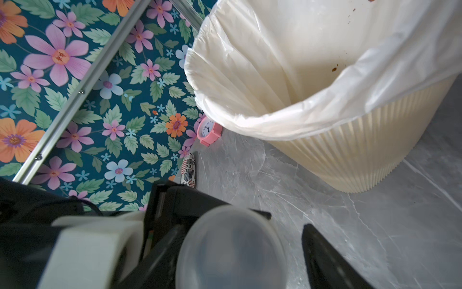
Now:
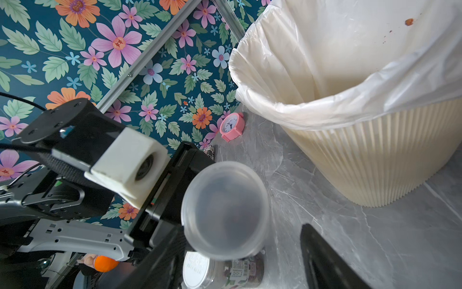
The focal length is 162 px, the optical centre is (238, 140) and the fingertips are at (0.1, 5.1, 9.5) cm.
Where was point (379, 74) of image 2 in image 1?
[356, 68]
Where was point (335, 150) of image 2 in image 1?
[314, 153]
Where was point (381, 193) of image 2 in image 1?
[365, 178]
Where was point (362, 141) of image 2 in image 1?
[342, 141]
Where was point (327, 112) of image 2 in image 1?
[297, 122]
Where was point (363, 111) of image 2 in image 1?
[341, 116]
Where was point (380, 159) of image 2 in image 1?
[363, 154]
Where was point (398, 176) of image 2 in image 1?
[380, 162]
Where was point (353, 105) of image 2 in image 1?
[328, 111]
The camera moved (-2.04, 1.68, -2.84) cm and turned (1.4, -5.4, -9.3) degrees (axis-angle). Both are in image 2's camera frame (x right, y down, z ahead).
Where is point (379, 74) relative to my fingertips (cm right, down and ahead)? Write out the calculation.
Match in image 1: (356, 68)
Lens distortion: small
Corrected for the turn = (356, 68) rotated by (-1.4, 5.4, 9.3) degrees = (391, 90)
Parallax in y = 90 - 74 = 16 px
Pixels from centre = 90 - 140 = -50 px
Depth = (focal length · move down - pixels from centre · move ahead) / parallax = (162 · 1.68 - (-50) · (-2.84)) / 16 = (272.16 - 142) / 16 = 130.16 / 16 = 8.1 cm
Right of the camera ≈ 7.1 cm
Down from the camera ≈ -3.1 cm
From the fingertips = (right, down, depth) - fingertips = (7.1, -3.1, 8.1) - (0.1, 5.1, 9.5) = (7.0, -8.2, -1.4) cm
Between the fingers? no
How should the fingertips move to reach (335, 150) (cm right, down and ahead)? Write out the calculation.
Match in image 1: (314, 153)
Lens distortion: small
Corrected for the turn = (314, 153) rotated by (-1.4, 5.4, 9.3) degrees = (330, 172)
Parallax in y = 172 - 150 = 22 px
Pixels from centre = 172 - 140 = 32 px
Depth = (focal length · move down - pixels from centre · move ahead) / parallax = (162 · 1.68 - 32 · (-2.84)) / 22 = (272.16 - (-90.88)) / 22 = 363.04 / 22 = 16.5 cm
Right of the camera = (x - centre x) · depth / focal length = (335 - 238) · 16.5 / 162 = 9.9 cm
Down from the camera = (y - centre y) · depth / focal length = (150 - 140) · 16.5 / 162 = 1.0 cm
From the fingertips = (right, down, depth) - fingertips = (9.9, 1.0, 16.5) - (0.1, 5.1, 9.5) = (9.8, -4.1, 7.0) cm
Between the fingers? no
